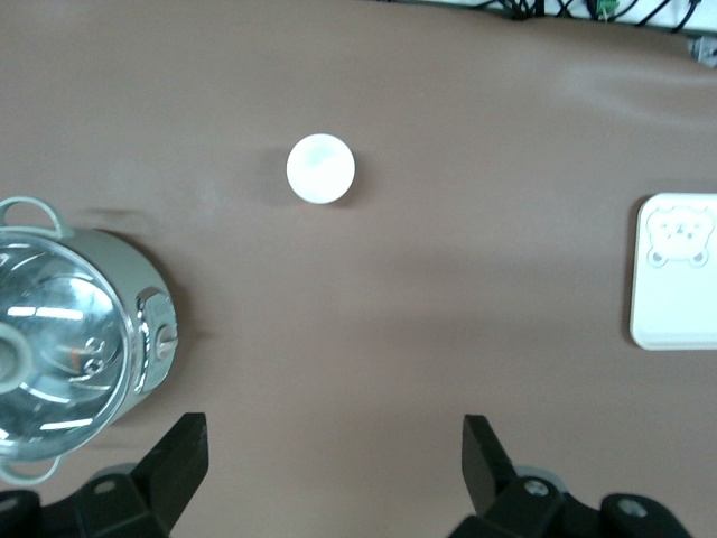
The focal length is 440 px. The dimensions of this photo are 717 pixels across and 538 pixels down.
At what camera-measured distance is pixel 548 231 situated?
0.60 meters

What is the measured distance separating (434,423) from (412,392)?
2.16 inches

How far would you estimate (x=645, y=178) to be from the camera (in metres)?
0.61

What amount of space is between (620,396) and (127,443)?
2.314ft

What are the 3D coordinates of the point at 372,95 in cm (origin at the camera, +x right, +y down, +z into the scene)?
(1.4, -23.5, 57.2)

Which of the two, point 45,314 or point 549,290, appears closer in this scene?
point 45,314

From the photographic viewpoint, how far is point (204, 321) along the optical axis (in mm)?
584

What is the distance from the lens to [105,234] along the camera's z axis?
527 millimetres

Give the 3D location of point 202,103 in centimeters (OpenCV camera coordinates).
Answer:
(-20.7, -22.0, 55.9)

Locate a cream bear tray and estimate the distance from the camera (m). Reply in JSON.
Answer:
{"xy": [672, 293], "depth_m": 0.618}

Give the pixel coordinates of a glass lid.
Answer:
(67,337)

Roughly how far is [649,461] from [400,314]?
44.1cm

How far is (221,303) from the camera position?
583 mm

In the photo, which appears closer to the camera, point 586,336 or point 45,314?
point 45,314

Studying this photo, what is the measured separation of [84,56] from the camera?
0.54 meters

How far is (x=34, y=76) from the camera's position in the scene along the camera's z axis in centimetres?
54.3

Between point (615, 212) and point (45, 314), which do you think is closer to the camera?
point (45, 314)

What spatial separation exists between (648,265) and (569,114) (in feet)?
0.79

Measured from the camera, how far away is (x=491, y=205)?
1.954 feet
